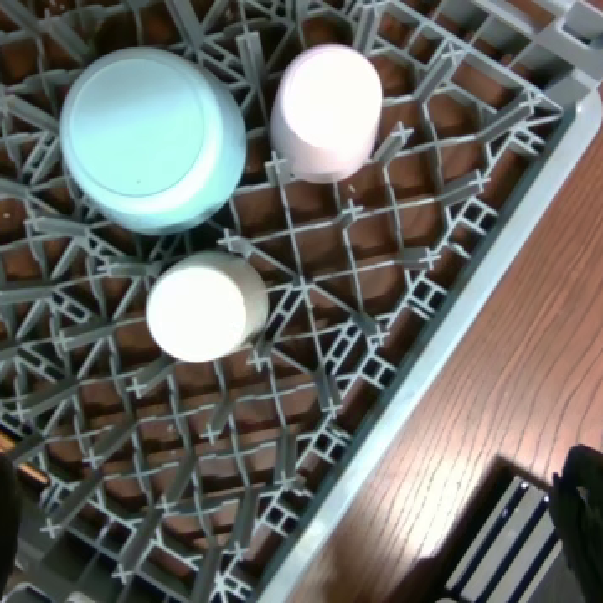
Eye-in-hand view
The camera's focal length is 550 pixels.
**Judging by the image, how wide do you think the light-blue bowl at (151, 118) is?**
Approx. 11.2 cm.

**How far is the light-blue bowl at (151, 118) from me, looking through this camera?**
Approx. 31.8 cm.

